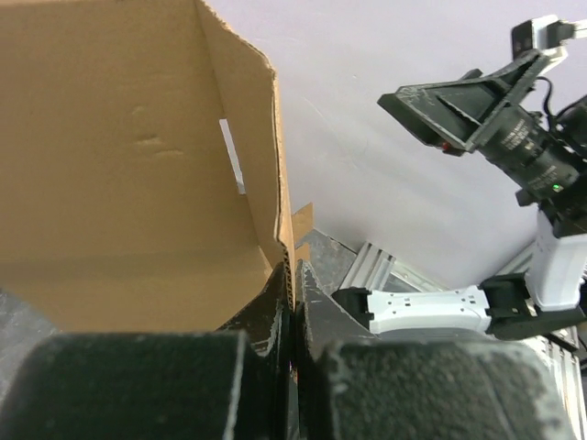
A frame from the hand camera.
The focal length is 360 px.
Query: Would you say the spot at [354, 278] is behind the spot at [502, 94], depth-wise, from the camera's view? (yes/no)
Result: Yes.
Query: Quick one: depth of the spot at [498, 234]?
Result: Roughly 77.1 cm.
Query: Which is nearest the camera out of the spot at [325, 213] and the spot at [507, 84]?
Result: The spot at [507, 84].
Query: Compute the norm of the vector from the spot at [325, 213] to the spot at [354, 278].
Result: Roughly 19.2 cm.
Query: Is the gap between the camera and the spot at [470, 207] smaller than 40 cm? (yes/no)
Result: No.
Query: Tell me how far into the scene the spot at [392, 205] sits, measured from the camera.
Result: Roughly 84.2 cm.
